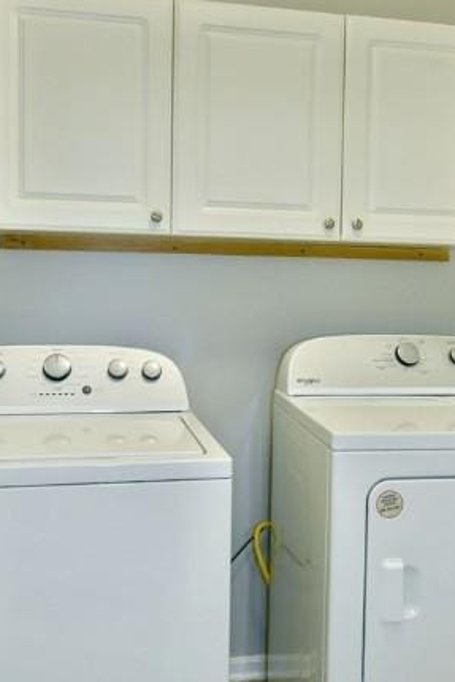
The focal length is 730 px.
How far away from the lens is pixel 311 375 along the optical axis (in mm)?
2060

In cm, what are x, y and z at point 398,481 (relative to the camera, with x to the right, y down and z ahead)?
(36, 30, 153)

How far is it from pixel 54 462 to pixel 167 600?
34 cm

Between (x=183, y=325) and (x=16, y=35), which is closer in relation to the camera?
(x=16, y=35)

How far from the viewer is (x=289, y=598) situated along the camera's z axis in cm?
192

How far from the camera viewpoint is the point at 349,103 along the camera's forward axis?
1.94 meters

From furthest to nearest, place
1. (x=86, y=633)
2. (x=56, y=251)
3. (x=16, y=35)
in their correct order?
1. (x=56, y=251)
2. (x=16, y=35)
3. (x=86, y=633)

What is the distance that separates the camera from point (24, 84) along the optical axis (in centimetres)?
179

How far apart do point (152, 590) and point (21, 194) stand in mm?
997

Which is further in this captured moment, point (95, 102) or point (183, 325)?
point (183, 325)

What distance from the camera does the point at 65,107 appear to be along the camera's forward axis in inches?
71.3

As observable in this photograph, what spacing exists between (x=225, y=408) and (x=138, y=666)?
3.10 ft

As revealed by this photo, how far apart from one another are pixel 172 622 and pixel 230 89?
50.6 inches

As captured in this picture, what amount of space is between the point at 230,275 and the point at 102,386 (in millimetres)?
540

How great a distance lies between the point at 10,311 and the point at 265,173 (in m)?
0.82

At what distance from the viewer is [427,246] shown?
87.2 inches

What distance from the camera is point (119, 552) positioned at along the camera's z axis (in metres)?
1.38

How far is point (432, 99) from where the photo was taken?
77.7 inches

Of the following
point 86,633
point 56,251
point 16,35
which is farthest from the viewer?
point 56,251

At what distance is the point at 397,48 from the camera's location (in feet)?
6.40

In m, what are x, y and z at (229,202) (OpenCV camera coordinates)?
(0.00, -0.36, 1.90)

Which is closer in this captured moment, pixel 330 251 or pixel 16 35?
pixel 16 35

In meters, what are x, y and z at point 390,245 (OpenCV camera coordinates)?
(0.48, -0.28, 2.15)
